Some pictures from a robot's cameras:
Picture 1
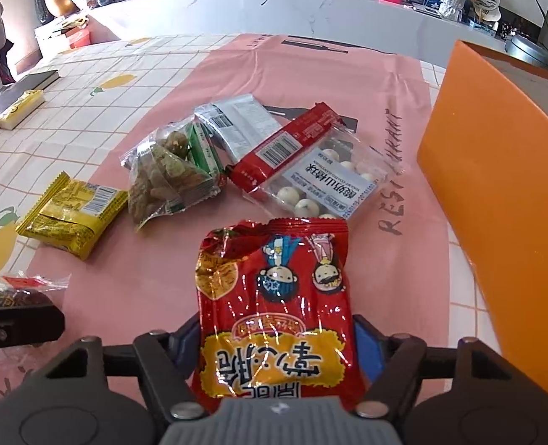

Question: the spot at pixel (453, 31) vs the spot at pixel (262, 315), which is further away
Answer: The spot at pixel (453, 31)

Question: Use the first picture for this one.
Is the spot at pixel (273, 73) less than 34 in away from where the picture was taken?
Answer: Yes

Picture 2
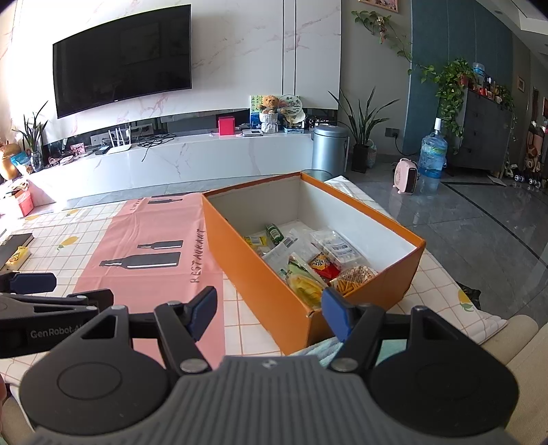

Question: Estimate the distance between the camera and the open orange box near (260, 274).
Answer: Approx. 11.4 in

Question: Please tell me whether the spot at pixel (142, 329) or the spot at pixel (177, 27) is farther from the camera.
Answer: The spot at pixel (177, 27)

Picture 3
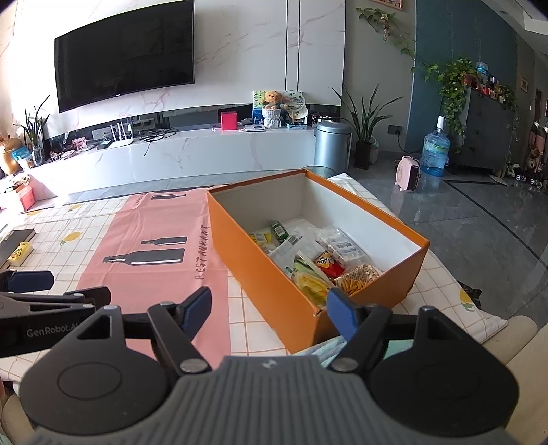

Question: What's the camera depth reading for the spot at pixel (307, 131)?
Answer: Approx. 72.0 in

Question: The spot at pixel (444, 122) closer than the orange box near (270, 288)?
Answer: No

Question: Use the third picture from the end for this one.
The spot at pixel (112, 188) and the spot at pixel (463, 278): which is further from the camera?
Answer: The spot at pixel (112, 188)

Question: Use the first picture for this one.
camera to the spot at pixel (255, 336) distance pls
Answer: Approx. 4.8 in

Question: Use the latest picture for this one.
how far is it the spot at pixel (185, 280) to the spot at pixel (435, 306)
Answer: Approx. 16.8 in

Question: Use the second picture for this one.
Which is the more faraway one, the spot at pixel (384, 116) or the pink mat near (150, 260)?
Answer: The spot at pixel (384, 116)

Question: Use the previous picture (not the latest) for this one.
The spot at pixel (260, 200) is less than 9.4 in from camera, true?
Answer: No

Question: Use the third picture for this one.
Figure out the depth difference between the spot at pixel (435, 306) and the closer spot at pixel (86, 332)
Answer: Approx. 11.6 in

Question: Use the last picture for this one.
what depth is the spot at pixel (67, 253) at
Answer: Approx. 17.9 in

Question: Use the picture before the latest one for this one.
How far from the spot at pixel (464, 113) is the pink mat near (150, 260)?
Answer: Approx. 111.5 in

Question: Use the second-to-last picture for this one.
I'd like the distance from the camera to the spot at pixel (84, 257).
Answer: Approx. 17.9 in

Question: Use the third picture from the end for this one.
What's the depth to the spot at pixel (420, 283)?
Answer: Approx. 7.2 in

